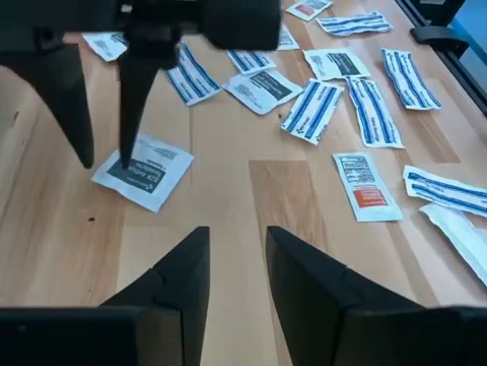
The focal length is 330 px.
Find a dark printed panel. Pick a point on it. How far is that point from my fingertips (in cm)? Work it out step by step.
Where the fingertips would meet: at (240, 243), depth ≈ 11.0 cm
Dark printed panel: at (149, 172), depth ≈ 23.7 cm
Forward = object depth - fingertip depth = 23.7 - 11.0 = 12.7 cm
Right of the fingertips ≈ -5.4 cm
Down from the fingertips ≈ -2.9 cm
Distance = √(forward² + right² + down²) = √(12.7² + (-5.4)² + (-2.9)²) = 14.1 cm
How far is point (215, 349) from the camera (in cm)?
17.3
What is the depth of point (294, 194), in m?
0.235
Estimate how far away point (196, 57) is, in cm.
32.1
